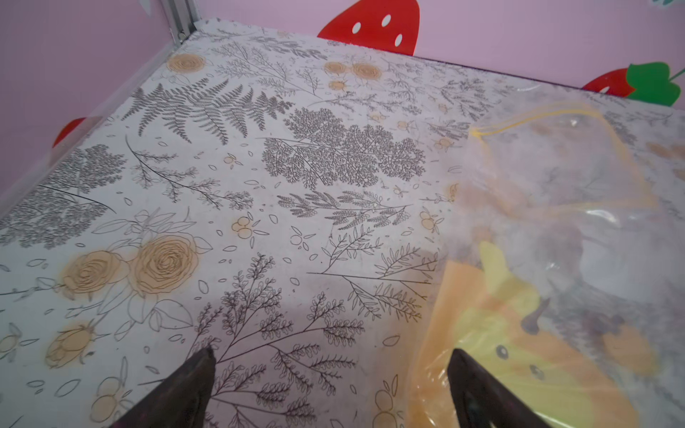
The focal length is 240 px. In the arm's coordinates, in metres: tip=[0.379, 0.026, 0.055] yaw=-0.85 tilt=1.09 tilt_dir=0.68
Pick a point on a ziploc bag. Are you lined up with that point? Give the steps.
Ziploc bag: pixel (562, 305)
Spot straight below the gripper: (327, 369)
Offset right in the picture ≈ 0.157 m
Offset up in the picture ≈ 0.035 m
Picture right, in the arm's axes = (cos(yaw), sin(yaw)) = (cos(-0.85), sin(-0.85)) = (0.660, -0.751)
Picture up, in the arm's axes = (-sin(yaw), cos(yaw)) = (0.751, 0.660)
Move = offset right · picture right + offset up · picture up = 0.157 · (0.660, -0.751) + 0.035 · (0.751, 0.660) = (0.130, -0.095) m
Target = tip + move = (0.379, 0.026) + (0.130, -0.095) = (0.509, -0.069) m
Distance to move = √(0.130² + (-0.095)²) = 0.161 m
Lined up (within 0.02 m)? 0.161 ≥ 0.02, so no
